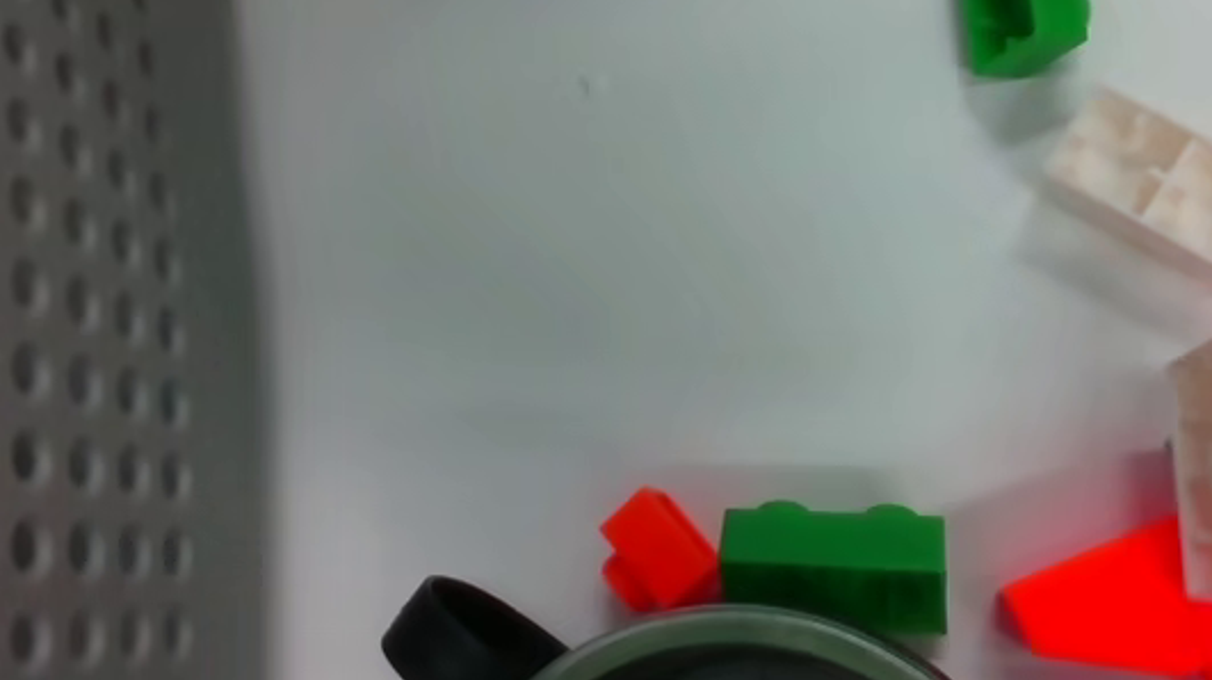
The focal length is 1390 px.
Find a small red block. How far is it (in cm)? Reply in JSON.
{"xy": [656, 548], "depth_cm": 19.9}
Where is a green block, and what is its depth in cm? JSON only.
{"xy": [834, 562], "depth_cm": 19.1}
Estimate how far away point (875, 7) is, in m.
0.22
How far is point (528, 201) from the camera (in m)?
0.23
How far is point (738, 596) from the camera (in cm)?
20.0
